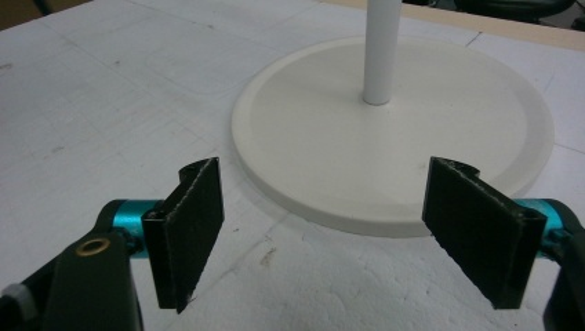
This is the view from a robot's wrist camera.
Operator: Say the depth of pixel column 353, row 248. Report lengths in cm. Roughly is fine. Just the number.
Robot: 14
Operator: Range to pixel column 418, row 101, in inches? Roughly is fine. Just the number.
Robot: 8
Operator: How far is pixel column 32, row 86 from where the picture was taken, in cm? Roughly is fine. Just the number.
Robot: 31
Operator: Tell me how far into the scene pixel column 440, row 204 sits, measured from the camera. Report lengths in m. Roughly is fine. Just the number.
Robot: 0.09
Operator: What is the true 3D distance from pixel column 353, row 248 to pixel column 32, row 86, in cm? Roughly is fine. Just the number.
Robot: 37
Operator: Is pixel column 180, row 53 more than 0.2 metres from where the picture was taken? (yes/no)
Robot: yes
